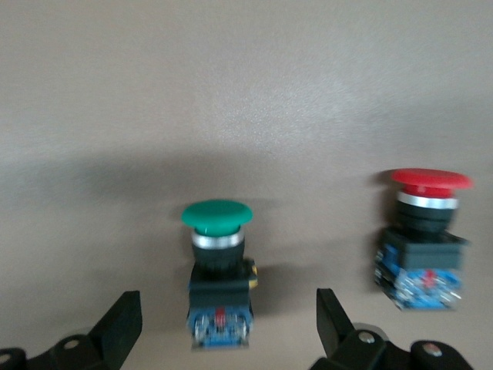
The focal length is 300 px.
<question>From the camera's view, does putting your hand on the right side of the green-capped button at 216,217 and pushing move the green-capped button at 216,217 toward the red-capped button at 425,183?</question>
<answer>no</answer>
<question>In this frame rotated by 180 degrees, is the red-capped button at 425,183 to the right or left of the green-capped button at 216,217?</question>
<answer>left</answer>
